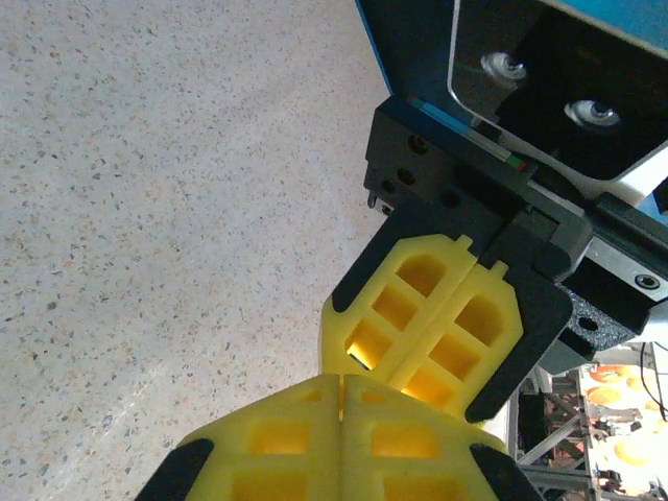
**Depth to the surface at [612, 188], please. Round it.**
11cm from the camera.

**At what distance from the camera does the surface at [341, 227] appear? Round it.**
It's roughly 43cm from the lens.

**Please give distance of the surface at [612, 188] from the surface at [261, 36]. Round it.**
~34cm

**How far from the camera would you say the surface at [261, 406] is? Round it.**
Somewhere near 7cm.

